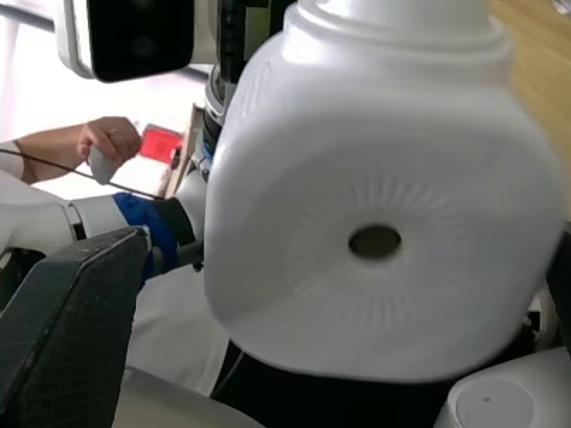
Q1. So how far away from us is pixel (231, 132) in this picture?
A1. 0.079 m

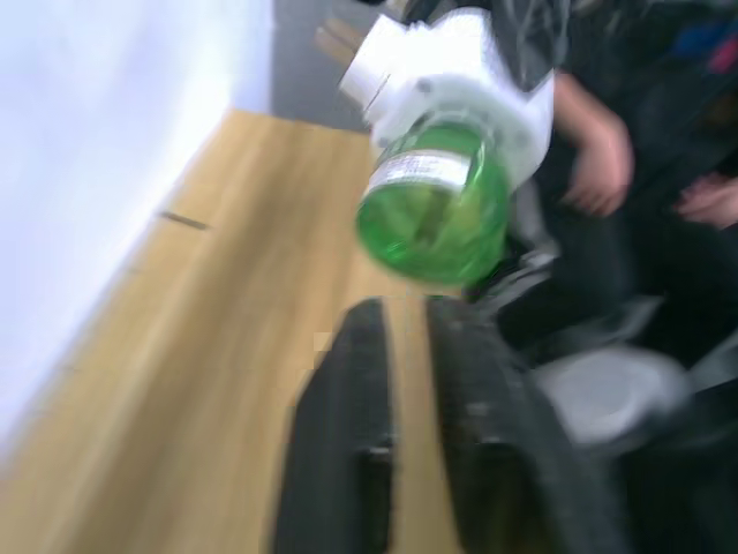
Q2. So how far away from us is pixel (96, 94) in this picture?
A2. 0.296 m

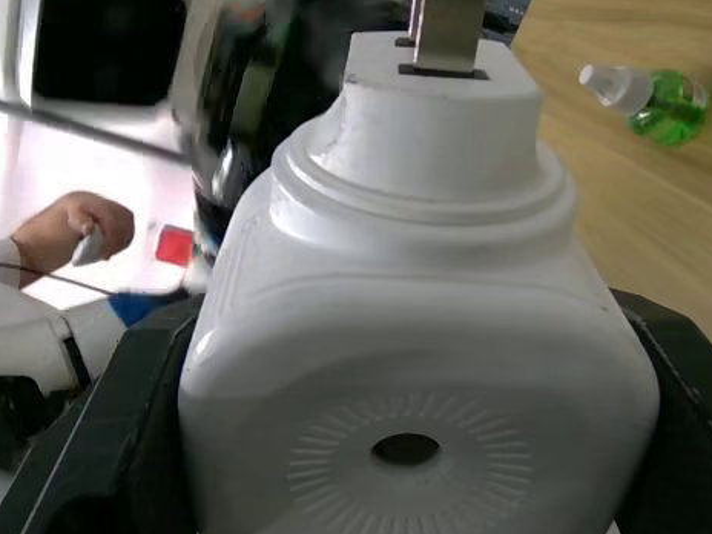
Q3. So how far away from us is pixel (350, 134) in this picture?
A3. 0.067 m

